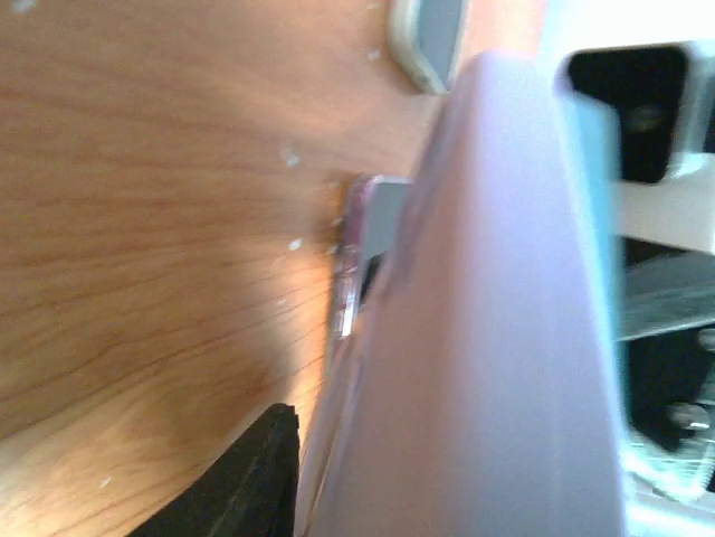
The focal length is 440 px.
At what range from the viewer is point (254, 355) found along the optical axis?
14.8 centimetres

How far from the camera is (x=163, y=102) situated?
9.7cm

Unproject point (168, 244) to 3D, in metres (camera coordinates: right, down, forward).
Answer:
(-0.045, -0.006, 0.106)

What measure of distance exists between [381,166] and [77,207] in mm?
152

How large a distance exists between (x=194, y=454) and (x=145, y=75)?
104 mm

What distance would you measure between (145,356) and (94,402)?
15 mm

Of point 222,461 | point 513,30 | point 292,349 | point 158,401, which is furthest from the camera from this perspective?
point 513,30

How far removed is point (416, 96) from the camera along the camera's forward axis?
239mm

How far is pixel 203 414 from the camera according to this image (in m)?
0.130

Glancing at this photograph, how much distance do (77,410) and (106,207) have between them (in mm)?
44

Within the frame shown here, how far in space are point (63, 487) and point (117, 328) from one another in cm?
3.5

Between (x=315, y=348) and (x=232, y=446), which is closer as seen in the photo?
(x=232, y=446)

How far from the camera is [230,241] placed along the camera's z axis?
126mm

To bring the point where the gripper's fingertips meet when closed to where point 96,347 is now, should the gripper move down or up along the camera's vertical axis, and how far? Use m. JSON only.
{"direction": "up", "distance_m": 0.018}

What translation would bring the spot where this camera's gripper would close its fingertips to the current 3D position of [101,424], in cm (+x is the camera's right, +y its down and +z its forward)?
(-5.9, 0.0, 0.3)

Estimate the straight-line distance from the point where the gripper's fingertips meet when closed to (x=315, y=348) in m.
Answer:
0.095

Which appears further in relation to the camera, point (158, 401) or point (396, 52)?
point (396, 52)

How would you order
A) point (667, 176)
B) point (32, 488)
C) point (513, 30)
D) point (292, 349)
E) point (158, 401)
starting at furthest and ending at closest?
1. point (513, 30)
2. point (292, 349)
3. point (667, 176)
4. point (158, 401)
5. point (32, 488)

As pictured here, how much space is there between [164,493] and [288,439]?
2.32 inches

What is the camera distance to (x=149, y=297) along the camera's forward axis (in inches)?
4.09

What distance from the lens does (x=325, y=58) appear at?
0.153 metres

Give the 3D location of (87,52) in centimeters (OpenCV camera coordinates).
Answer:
(-5.0, -4.1, 8.1)

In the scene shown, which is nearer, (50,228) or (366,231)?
(50,228)

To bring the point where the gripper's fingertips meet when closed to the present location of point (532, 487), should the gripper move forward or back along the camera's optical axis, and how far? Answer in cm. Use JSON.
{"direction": "back", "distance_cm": 5.4}

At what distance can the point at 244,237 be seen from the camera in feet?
0.431

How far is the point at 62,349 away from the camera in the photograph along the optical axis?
8.7 centimetres

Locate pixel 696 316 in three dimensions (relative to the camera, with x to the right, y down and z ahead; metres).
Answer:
(0.080, 0.011, 0.101)
